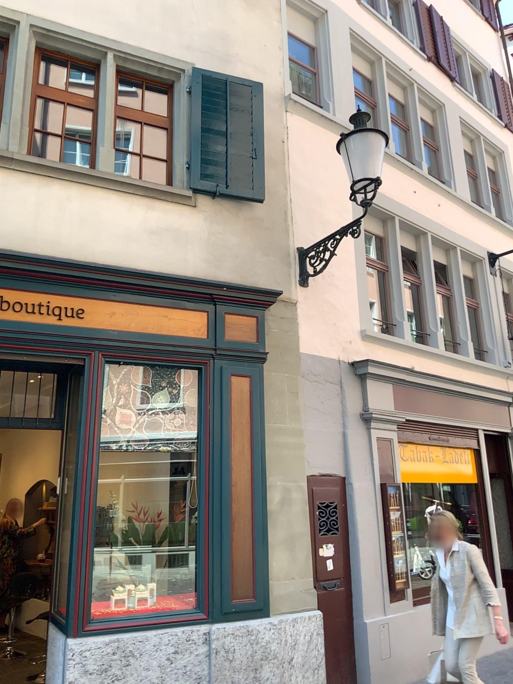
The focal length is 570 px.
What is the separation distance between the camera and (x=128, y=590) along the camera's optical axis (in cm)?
464

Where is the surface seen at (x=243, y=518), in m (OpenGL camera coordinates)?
(-0.12, -1.48, -4.75)

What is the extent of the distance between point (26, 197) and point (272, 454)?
298cm

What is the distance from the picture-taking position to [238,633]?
14.6 feet

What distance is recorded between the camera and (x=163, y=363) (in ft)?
16.1

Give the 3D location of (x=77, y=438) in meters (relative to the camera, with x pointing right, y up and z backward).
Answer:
(-1.40, -0.76, -4.45)

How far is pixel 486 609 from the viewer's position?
172 inches

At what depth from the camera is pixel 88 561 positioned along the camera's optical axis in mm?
4207

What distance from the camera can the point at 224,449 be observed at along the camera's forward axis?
4816 mm

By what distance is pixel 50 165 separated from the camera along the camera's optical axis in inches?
191

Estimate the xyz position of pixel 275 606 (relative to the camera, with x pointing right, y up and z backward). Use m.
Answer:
(0.14, -2.17, -4.66)

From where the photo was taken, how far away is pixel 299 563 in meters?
4.90

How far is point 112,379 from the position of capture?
15.6 ft

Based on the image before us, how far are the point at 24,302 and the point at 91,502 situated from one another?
1.63m

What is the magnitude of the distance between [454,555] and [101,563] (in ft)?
9.20

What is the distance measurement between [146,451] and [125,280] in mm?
1454

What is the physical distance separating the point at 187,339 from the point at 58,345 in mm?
1065
